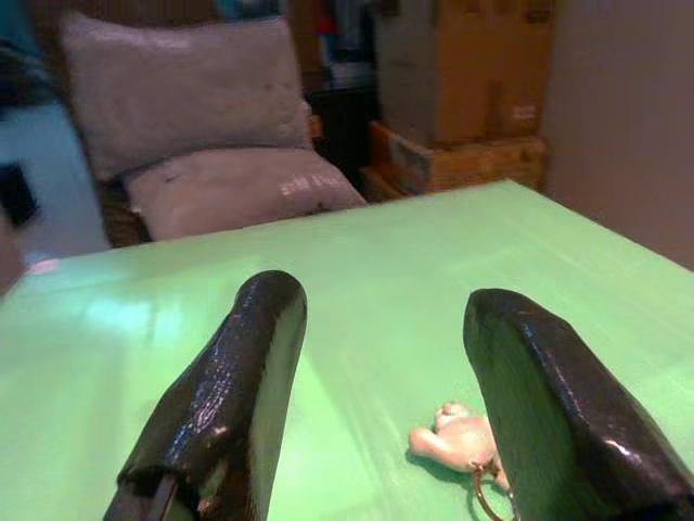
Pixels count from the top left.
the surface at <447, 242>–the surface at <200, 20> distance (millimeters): 734
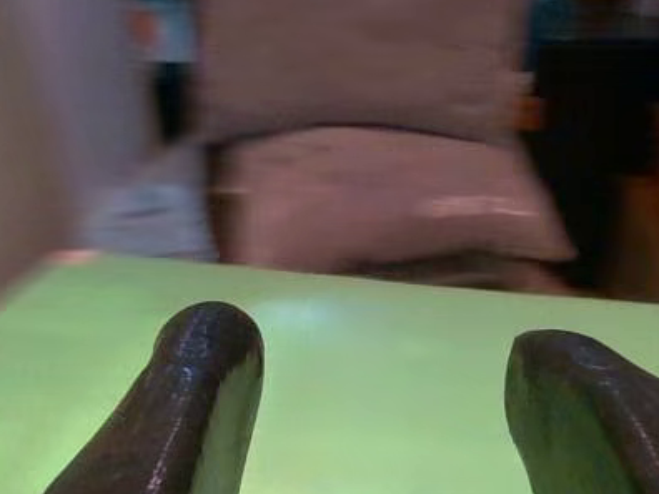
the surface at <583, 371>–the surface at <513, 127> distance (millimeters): 858
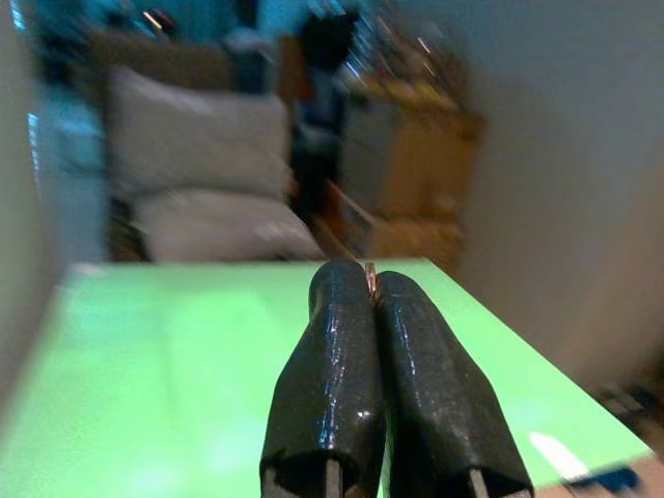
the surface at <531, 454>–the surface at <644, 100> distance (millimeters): 815
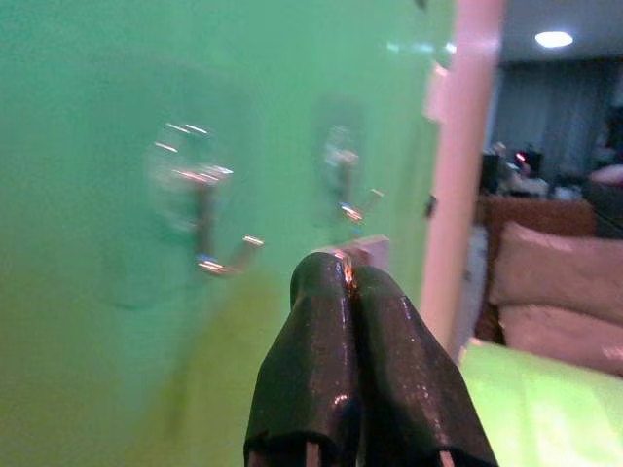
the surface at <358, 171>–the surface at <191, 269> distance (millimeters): 122
